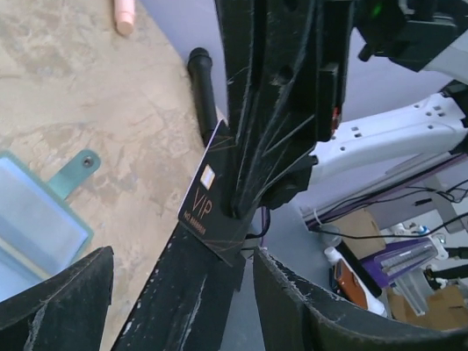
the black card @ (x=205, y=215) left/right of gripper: right
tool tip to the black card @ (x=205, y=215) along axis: 0.028 metres
